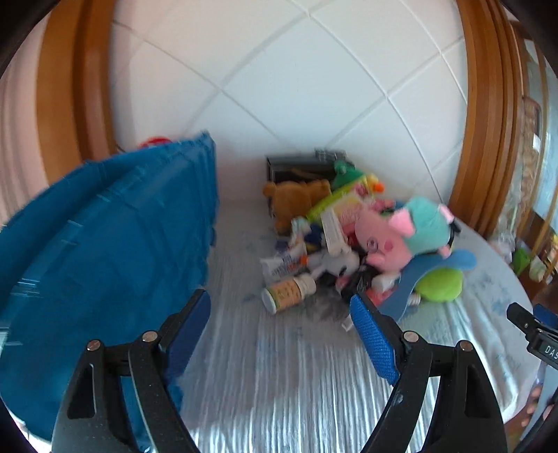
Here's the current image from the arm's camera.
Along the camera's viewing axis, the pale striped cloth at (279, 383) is 276 mm out.
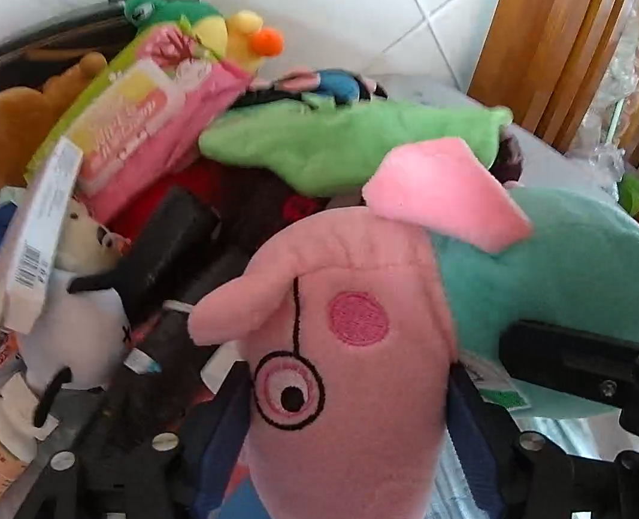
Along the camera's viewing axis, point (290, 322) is 108 mm out.
